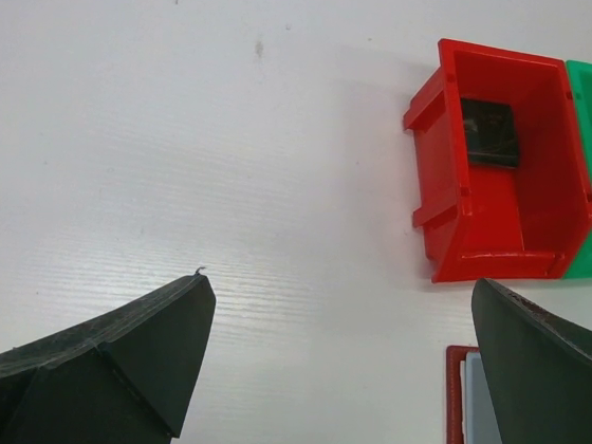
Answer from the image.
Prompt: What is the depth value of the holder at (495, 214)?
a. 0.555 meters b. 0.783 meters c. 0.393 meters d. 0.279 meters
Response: c. 0.393 meters

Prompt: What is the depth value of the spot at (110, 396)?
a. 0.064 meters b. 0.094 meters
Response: b. 0.094 meters

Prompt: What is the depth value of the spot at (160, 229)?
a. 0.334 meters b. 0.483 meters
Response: a. 0.334 meters

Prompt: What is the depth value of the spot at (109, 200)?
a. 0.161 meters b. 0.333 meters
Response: b. 0.333 meters

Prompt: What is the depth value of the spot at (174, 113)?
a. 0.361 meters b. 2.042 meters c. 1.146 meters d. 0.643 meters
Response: a. 0.361 meters

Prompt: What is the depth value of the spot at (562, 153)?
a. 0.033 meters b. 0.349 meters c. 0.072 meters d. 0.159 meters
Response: b. 0.349 meters

